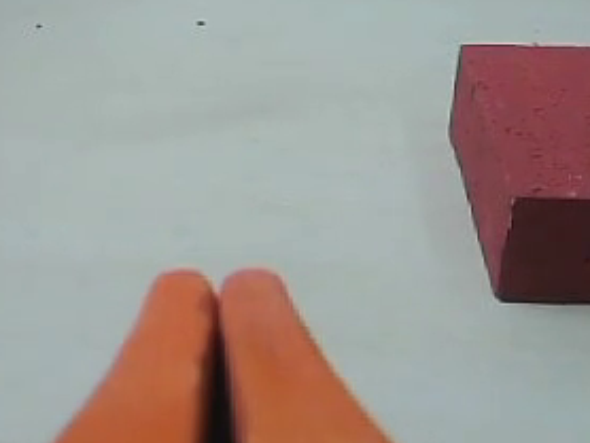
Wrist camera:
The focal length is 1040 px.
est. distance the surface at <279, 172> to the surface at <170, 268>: 8.1 cm
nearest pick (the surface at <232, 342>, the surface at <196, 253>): the surface at <232, 342>
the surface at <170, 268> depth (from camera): 42.1 cm
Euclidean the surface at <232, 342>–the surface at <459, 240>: 35.1 cm
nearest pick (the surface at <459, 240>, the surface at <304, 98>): the surface at <459, 240>
